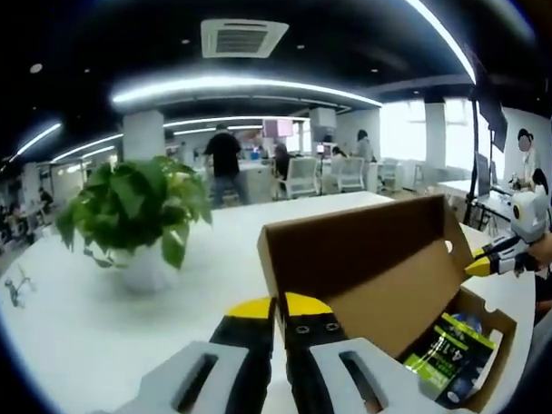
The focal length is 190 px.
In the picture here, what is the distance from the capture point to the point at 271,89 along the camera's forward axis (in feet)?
14.482

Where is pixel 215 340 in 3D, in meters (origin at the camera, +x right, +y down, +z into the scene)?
(-0.024, 0.053, 0.060)

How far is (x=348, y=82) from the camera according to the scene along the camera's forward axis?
359.8 cm

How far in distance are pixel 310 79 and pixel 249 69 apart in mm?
1451

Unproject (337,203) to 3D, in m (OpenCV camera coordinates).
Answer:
(0.312, -0.017, 0.946)

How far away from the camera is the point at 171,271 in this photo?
0.378 meters

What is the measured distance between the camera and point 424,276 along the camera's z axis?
0.179 m

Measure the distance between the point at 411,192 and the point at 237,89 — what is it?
17.148 ft

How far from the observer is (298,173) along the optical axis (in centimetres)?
264.7

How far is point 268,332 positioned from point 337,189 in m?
3.203

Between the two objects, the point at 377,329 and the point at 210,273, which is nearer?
the point at 377,329

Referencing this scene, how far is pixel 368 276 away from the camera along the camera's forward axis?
0.556 ft

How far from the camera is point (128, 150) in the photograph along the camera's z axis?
3926mm

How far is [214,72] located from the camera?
2854 millimetres

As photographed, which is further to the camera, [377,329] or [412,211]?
[412,211]

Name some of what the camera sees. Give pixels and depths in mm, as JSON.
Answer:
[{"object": "potted plant", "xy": [132, 216], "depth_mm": 212}]

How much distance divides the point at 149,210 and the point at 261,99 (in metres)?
5.901
